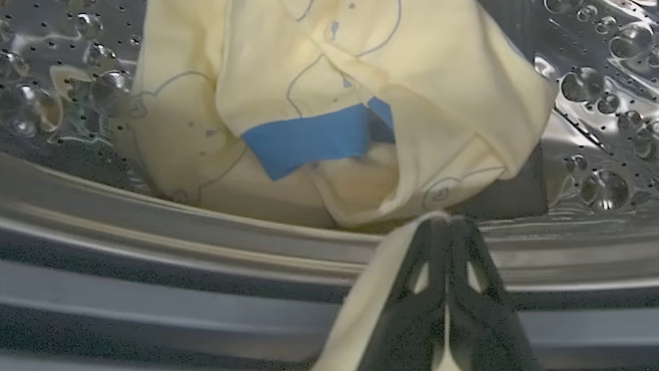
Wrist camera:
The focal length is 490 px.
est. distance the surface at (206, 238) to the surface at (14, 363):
0.060 m
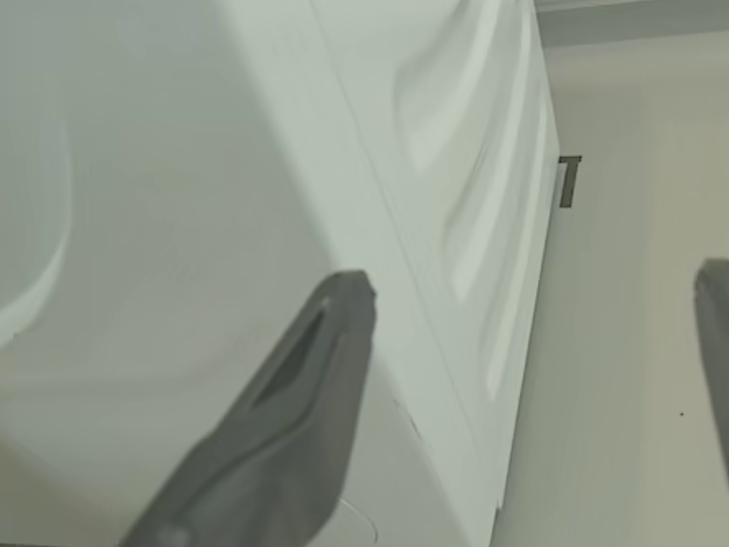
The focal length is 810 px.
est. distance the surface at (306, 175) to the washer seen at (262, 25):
0.056 m
